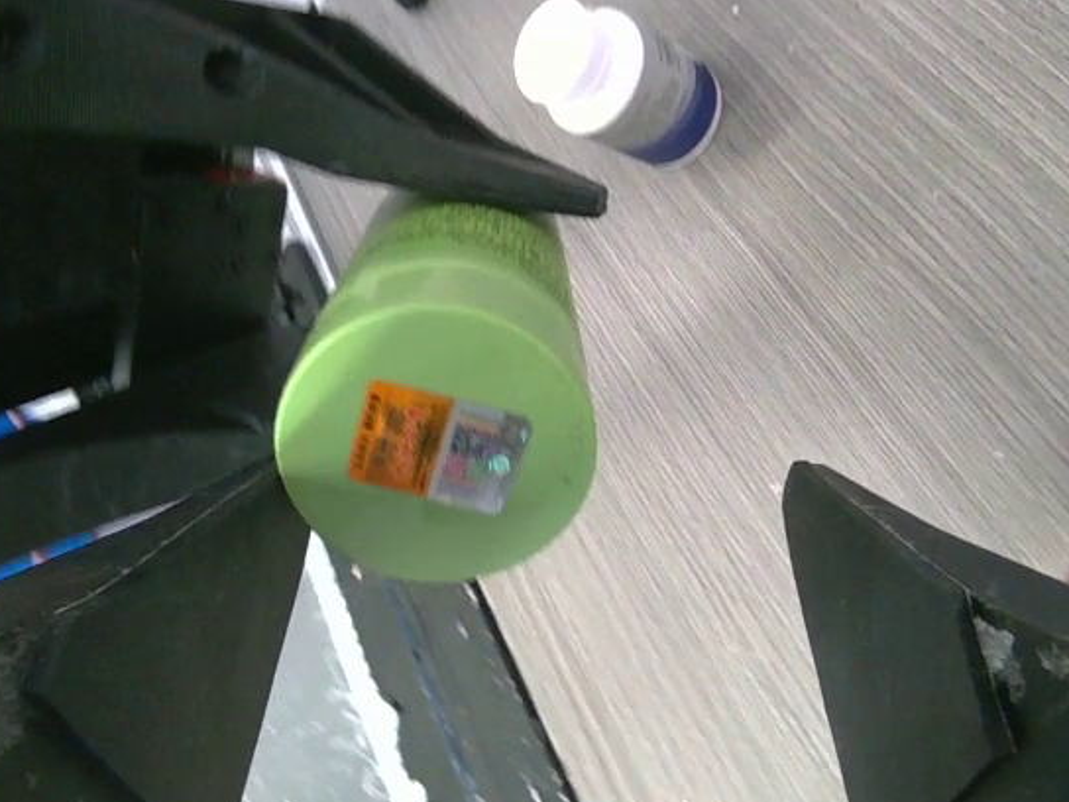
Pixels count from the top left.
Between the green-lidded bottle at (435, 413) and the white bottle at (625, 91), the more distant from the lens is the white bottle.
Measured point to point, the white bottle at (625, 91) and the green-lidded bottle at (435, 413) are 239 mm apart.
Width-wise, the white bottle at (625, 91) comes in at 46 mm.
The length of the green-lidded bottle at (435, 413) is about 69 mm.
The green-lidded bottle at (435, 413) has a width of 45 mm.
